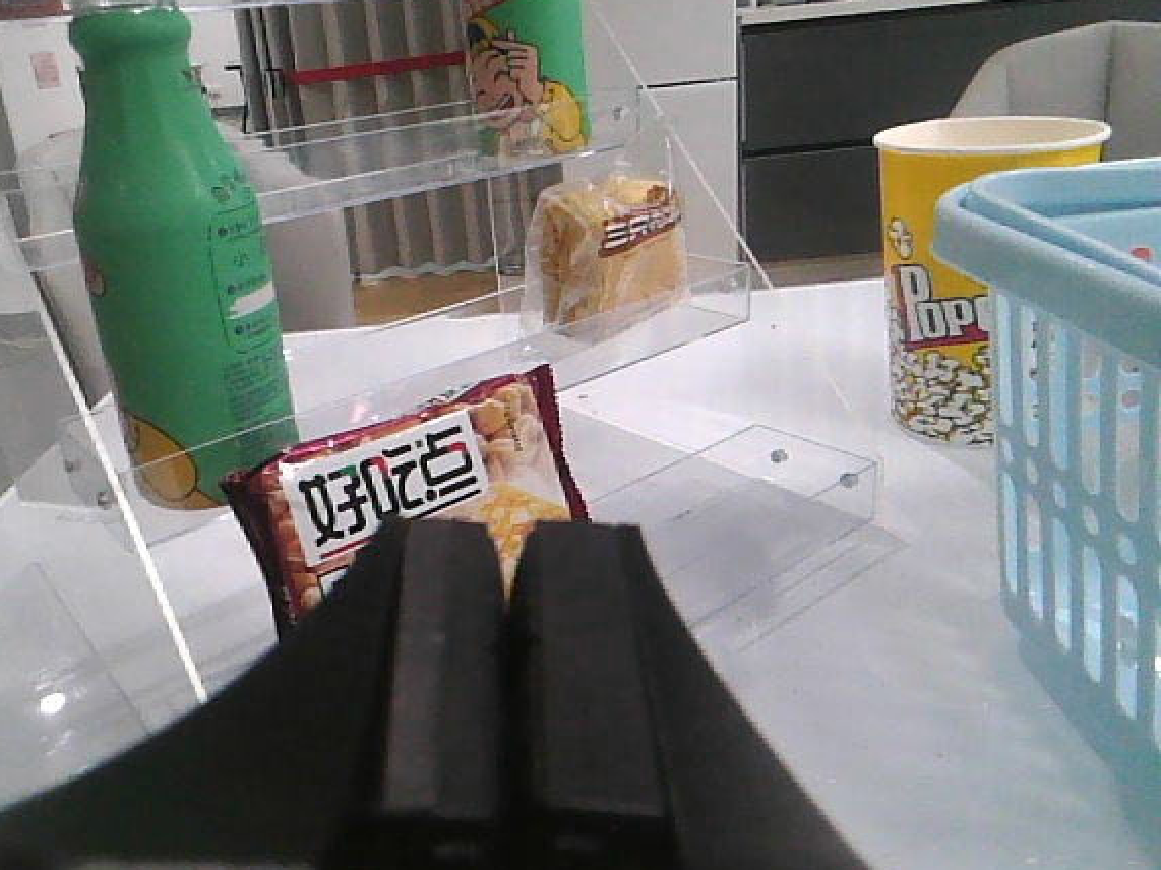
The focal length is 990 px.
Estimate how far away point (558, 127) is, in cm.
53.6
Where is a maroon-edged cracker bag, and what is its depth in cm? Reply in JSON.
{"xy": [419, 494], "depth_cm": 37.5}
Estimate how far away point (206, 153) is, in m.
0.358
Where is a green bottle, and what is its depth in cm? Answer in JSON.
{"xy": [175, 269], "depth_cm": 35.3}
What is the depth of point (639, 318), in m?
0.506
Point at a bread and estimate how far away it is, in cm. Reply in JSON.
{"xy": [610, 251], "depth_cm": 48.7}
